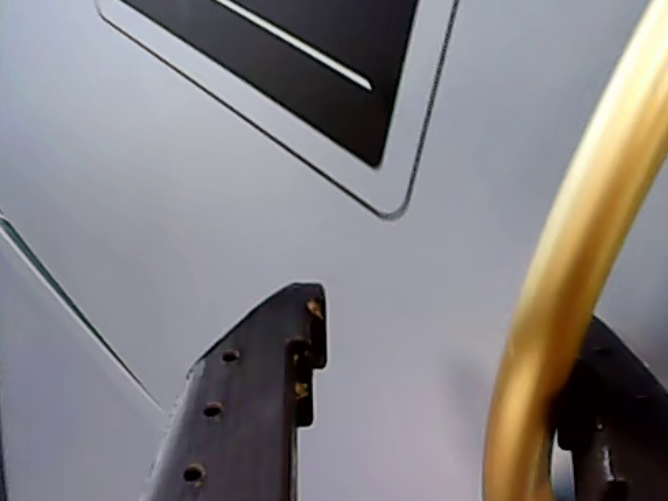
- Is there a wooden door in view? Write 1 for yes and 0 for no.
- 0
